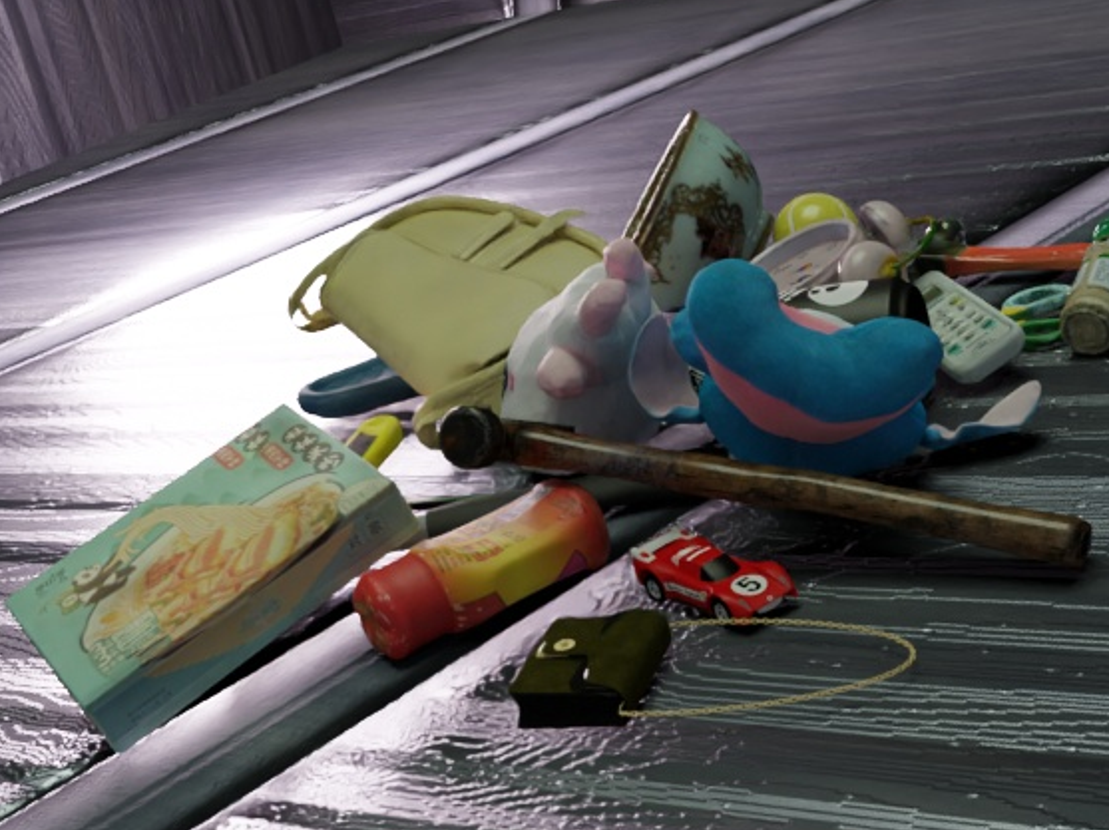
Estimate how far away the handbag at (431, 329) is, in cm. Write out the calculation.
Edges: (602, 239), (418, 437)
Real size: about 18.8 cm
Size in pixels = sqrt((602 - 418)^2 + (437 - 239)^2) = 270 px
Focal length: about 1830 px
Distance from the camera = focal length * real size / size in pixels = 1830 * 18.8 / 270 = 127.4 cm
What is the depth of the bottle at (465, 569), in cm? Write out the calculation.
Edges: (361, 627), (602, 511)
Real size: about 14.0 cm
Size in pixels = sqrt((602 - 361)^2 + (627 - 511)^2) = 267 px
Distance from the camera = focal length * real size / size in pixels = 1830 * 14.0 / 267 = 96.0 cm
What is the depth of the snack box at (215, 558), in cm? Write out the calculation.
Edges: (63, 687), (372, 464)
Real size: about 20.6 cm
Size in pixels = sqrt((372 - 63)^2 + (687 - 464)^2) = 381 px
Distance from the camera = focal length * real size / size in pixels = 1830 * 20.6 / 381 = 98.9 cm
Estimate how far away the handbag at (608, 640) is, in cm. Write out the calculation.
Edges: (510, 681), (918, 648)
Real size: about 18.5 cm
Size in pixels = sqrt((918 - 510)^2 + (681 - 648)^2) = 409 px
Distance from the camera = focal length * real size / size in pixels = 1830 * 18.5 / 409 = 82.8 cm
